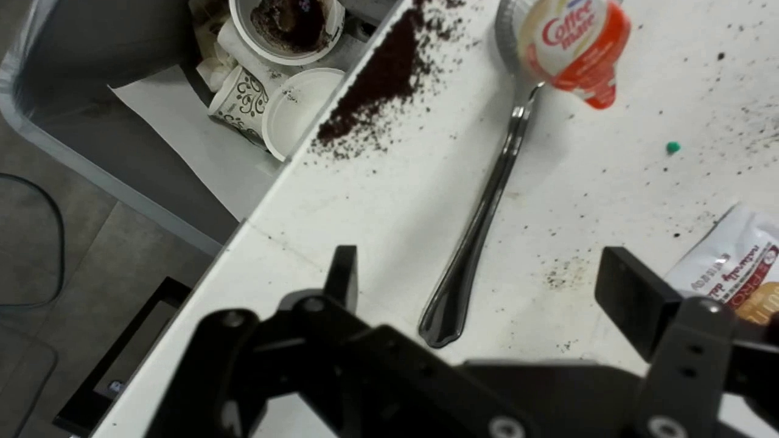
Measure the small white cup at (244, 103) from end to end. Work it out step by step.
Actual span ≈ 7.7 cm
Endpoints: (233, 126), (257, 79)
Span in the image = √((257 − 233)² + (126 − 79)²) = 53 px
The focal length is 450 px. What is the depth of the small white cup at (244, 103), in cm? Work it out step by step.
Depth = focal length × actual span ÷ span in the image = 450 × 7.7 ÷ 53 = 65.4 cm
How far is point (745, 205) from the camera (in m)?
0.207
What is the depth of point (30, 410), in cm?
123.3
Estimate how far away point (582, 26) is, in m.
0.139
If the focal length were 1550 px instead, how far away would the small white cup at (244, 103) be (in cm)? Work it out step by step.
Depth = focal length × actual span ÷ span in the image = 1550 × 7.7 ÷ 53 = 225.2 cm
